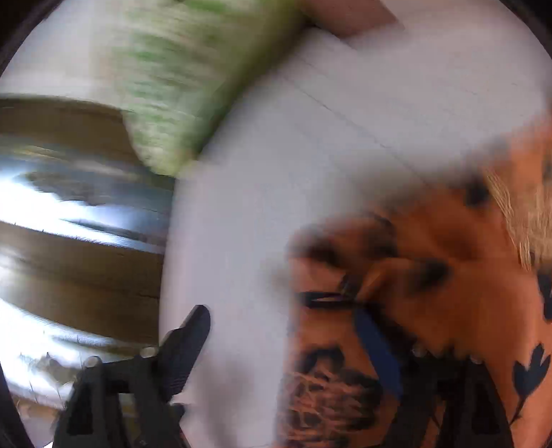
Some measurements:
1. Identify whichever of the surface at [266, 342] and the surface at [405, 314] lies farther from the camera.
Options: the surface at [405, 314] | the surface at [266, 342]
the surface at [266, 342]
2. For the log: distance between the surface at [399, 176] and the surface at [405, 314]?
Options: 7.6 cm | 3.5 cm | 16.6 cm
7.6 cm
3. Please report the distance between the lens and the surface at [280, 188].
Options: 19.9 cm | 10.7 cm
19.9 cm
